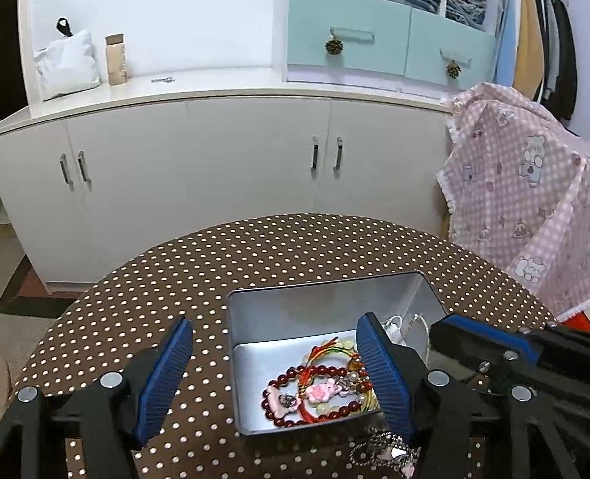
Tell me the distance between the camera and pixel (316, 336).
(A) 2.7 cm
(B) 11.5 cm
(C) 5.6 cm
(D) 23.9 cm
(D)
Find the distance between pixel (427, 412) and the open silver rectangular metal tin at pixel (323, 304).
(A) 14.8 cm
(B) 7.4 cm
(A)
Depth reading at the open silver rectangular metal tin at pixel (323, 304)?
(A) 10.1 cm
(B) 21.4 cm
(B)
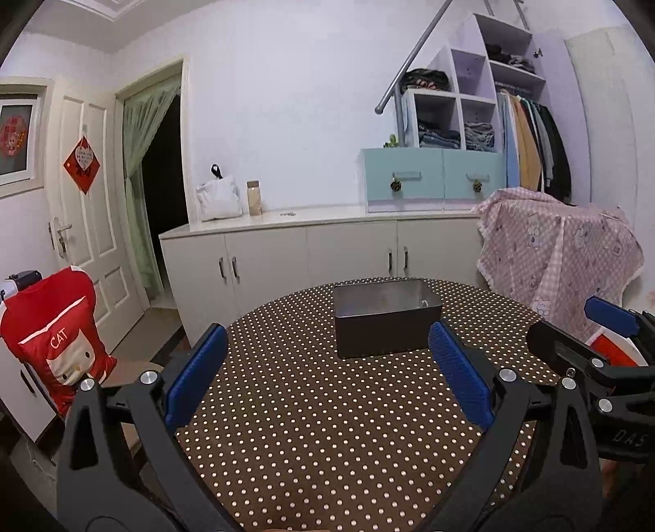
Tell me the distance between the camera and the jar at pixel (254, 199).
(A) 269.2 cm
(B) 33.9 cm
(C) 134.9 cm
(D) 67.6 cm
(C)
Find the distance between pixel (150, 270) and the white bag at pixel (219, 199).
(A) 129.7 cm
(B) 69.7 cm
(A)
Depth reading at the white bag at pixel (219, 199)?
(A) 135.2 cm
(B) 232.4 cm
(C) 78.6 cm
(A)
